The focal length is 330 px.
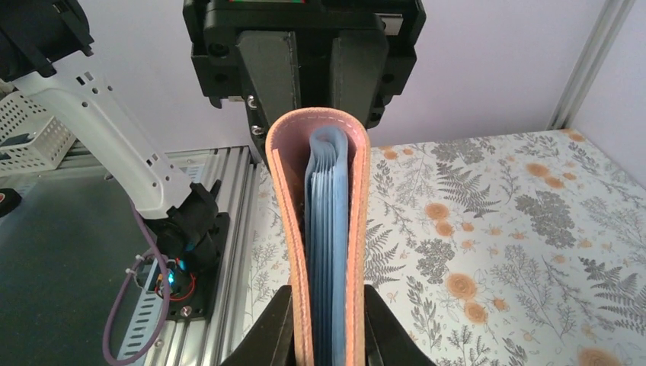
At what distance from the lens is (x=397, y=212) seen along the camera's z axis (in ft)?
1.922

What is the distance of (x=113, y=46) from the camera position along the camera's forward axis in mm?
594

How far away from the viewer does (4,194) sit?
66.8 centimetres

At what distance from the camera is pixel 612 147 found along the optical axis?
2.112 feet

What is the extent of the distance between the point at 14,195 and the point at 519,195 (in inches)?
39.39

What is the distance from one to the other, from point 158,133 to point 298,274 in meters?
0.764

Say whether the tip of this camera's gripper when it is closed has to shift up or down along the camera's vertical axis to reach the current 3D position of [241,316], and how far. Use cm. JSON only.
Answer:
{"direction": "down", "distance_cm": 15.4}

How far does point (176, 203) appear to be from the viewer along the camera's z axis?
41.3cm

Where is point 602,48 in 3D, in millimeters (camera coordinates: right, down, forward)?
(540, -267, 629)

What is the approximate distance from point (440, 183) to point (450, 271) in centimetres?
19.6

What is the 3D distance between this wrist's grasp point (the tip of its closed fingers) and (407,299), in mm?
407

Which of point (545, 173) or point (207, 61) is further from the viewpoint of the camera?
point (545, 173)

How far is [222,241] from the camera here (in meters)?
0.555

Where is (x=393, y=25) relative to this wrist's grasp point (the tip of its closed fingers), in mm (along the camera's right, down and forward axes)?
(29, -105, 48)

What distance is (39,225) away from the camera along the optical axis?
0.622 metres

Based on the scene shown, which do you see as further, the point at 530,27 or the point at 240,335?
the point at 530,27

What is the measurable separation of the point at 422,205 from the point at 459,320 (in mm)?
213

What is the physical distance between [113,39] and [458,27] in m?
0.634

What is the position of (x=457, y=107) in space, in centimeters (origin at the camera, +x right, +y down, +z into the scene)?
(29.6, -17.5, 72.4)

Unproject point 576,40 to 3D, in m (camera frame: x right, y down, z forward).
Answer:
(0.495, -0.285, 0.636)

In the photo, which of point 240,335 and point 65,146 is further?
point 65,146

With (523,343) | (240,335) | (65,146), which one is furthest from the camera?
(65,146)

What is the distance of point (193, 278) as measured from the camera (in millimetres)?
493

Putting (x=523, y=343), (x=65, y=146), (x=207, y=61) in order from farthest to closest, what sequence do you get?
(x=65, y=146)
(x=523, y=343)
(x=207, y=61)

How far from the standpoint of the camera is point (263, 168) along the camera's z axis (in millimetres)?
707

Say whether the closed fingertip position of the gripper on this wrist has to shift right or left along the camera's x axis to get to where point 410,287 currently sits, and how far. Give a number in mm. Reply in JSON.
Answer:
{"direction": "right", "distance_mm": 124}

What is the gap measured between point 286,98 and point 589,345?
502mm
